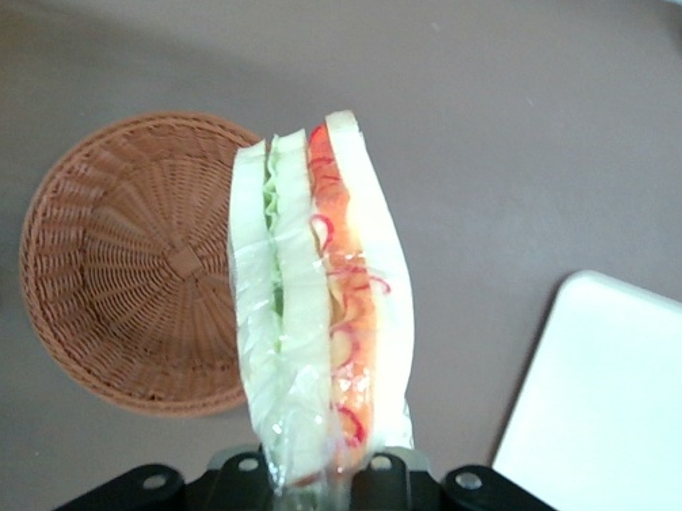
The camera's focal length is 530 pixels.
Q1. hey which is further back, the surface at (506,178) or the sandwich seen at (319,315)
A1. The surface at (506,178).

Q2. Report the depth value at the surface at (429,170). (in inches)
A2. 22 in.

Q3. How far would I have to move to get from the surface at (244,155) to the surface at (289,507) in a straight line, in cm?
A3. 13 cm.

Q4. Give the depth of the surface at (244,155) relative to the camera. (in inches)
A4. 8 in.

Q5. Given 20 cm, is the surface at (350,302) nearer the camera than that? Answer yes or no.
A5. Yes.

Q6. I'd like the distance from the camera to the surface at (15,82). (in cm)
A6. 56 cm.

